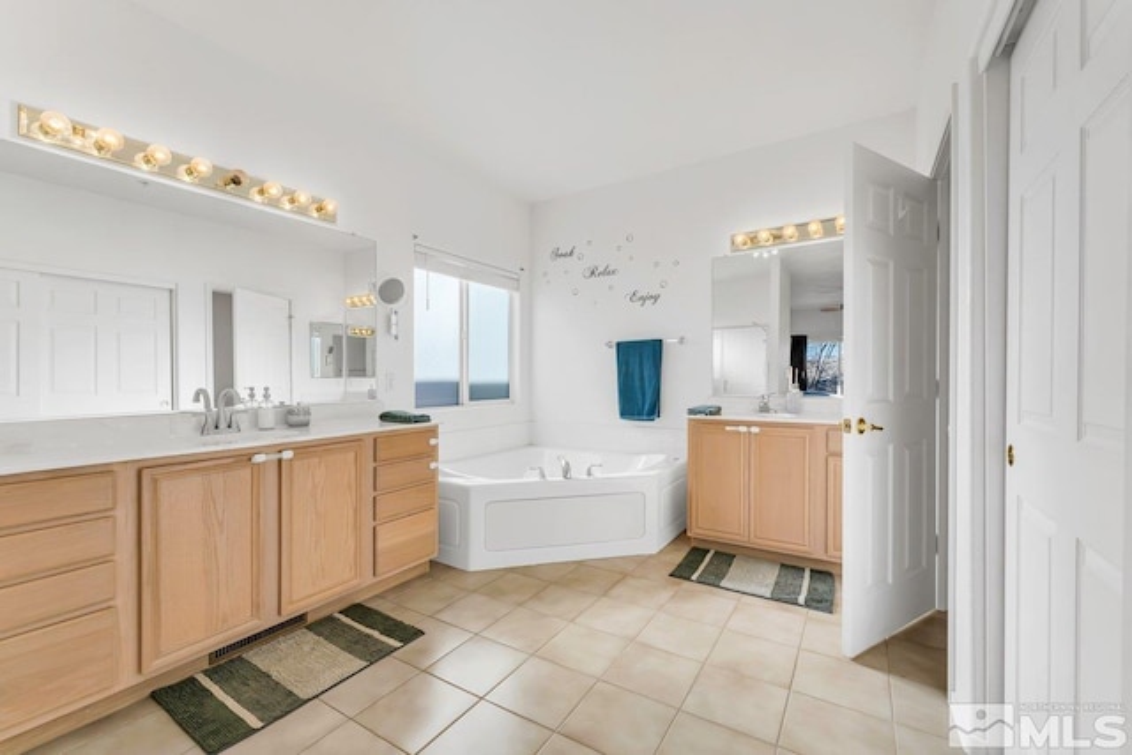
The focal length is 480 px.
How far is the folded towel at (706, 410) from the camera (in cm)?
315.6
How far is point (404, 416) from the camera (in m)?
2.71
